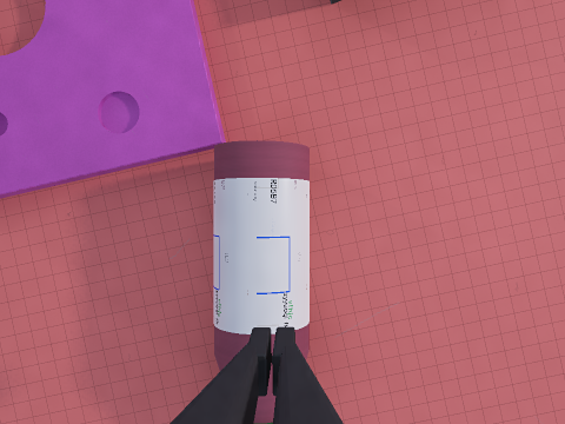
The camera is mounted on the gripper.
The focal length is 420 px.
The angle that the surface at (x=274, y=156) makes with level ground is 21°.
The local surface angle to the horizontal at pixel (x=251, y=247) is 5°.
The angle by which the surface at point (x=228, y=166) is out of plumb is 56°.
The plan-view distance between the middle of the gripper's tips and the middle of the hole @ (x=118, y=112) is 4.9 inches.
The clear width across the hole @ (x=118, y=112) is 0.8 inches.
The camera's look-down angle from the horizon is 85°.
